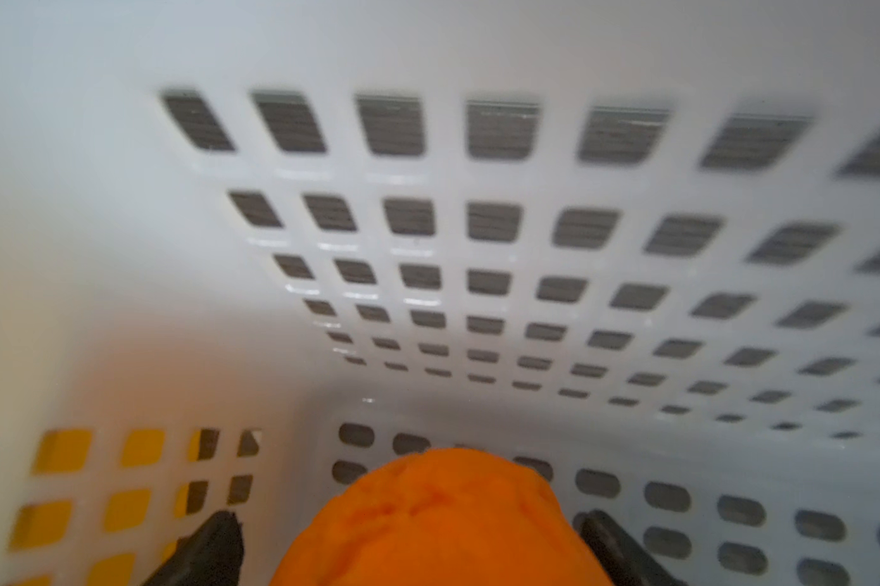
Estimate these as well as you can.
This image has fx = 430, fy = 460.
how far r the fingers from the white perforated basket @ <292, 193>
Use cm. 7.6 centimeters
